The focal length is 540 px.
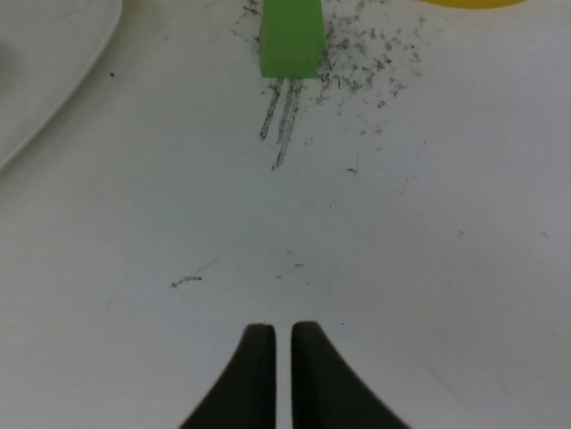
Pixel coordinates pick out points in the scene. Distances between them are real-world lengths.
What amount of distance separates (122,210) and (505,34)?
0.288 m

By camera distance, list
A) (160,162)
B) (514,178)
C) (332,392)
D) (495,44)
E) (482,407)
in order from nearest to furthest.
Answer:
(332,392) → (482,407) → (160,162) → (514,178) → (495,44)

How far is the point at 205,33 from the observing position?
0.354m

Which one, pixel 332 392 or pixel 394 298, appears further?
pixel 394 298

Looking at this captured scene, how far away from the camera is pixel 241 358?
9.7cm

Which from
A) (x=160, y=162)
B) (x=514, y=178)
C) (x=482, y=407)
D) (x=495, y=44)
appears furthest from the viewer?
(x=495, y=44)

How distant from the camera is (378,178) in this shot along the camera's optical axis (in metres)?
0.332

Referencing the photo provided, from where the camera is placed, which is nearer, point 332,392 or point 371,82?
point 332,392

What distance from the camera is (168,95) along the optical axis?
33.2cm

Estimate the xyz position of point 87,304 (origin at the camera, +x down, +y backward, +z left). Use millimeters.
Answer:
(47, -278, 104)

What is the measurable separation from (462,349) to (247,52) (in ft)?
0.731

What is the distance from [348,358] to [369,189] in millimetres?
101

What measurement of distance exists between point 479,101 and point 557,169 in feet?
0.213

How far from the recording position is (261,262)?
0.301 metres

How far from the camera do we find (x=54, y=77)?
0.317 m

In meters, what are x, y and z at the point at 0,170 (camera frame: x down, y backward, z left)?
(-0.023, -0.283, 0.152)

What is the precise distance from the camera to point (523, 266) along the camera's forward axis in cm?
32.4

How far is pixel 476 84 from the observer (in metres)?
0.369

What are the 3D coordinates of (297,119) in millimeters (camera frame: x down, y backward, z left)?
(-59, -340, -7)

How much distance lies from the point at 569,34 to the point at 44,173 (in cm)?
36.7

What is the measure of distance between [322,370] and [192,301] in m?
0.204

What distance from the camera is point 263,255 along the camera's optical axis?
30.3cm

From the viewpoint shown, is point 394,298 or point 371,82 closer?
point 394,298
